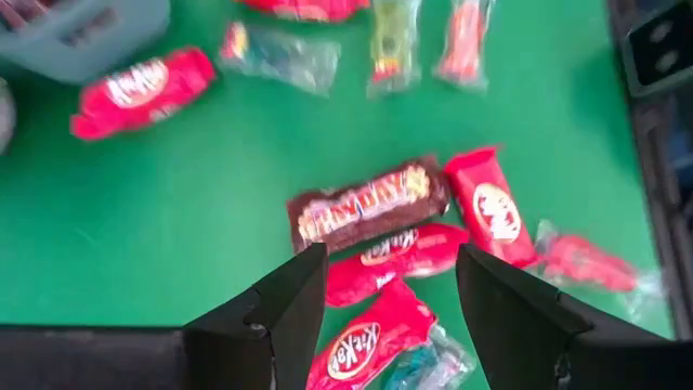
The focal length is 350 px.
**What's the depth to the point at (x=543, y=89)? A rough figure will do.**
Measured from the camera, the point at (x=543, y=89) is 227 millimeters away.

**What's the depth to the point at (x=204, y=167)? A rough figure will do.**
Measured from the camera, the point at (x=204, y=167) is 215 millimeters away.

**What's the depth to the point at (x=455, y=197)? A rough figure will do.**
Measured from the camera, the point at (x=455, y=197) is 214 millimeters away.

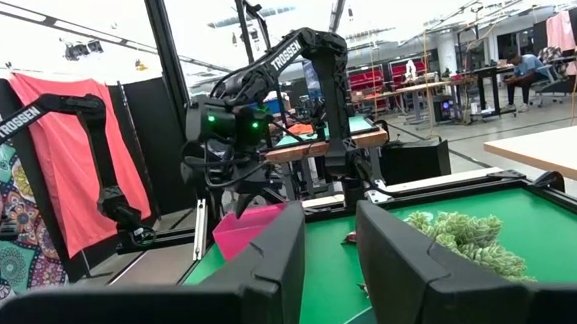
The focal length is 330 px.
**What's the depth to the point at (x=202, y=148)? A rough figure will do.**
Measured from the camera, the point at (x=202, y=148) is 552 millimeters away.

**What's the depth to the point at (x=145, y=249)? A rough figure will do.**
Measured from the camera, the point at (x=145, y=249) is 892 millimeters away.

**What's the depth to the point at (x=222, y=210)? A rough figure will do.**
Measured from the camera, the point at (x=222, y=210) is 853 millimeters away.

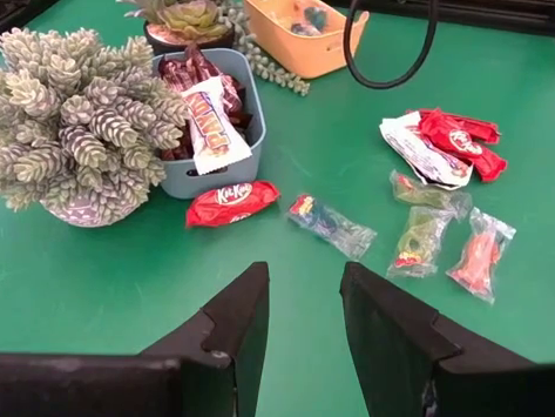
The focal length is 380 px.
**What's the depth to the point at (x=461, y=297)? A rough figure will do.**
Measured from the camera, the point at (x=461, y=297) is 290 millimeters away.

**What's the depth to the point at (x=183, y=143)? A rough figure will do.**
Measured from the camera, the point at (x=183, y=143) is 314 millimeters away.

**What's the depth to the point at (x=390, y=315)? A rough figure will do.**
Measured from the camera, the point at (x=390, y=315) is 73 millimeters away.

